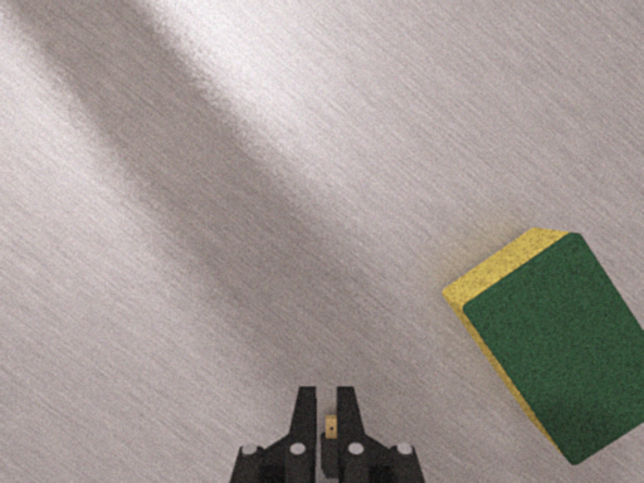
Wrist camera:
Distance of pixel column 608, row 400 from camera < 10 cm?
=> No.
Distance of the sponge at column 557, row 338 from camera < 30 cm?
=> Yes.
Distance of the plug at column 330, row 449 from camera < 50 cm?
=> Yes.
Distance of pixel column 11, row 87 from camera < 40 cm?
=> Yes.
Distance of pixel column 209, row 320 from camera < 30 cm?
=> Yes.
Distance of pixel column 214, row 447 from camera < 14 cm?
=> No.
